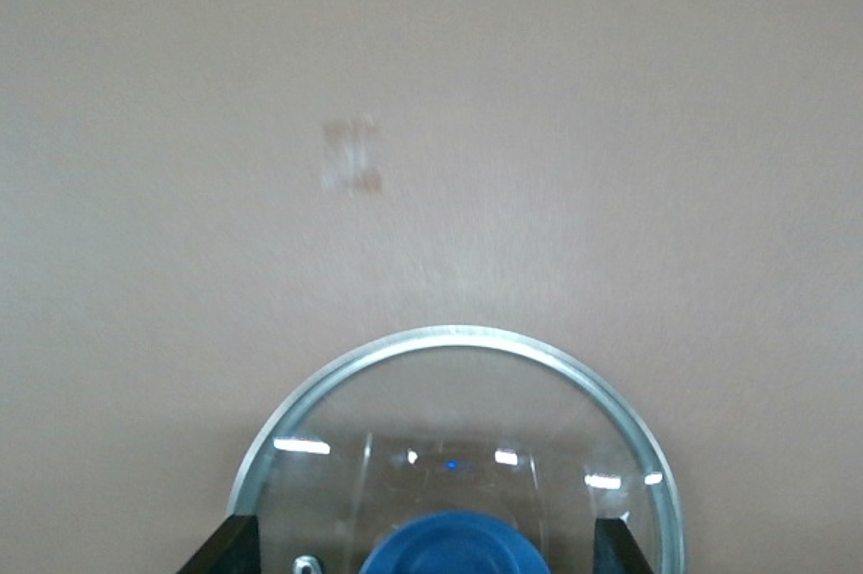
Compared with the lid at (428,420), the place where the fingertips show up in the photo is lower.
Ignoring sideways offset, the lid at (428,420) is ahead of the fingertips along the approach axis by 2.2 inches.
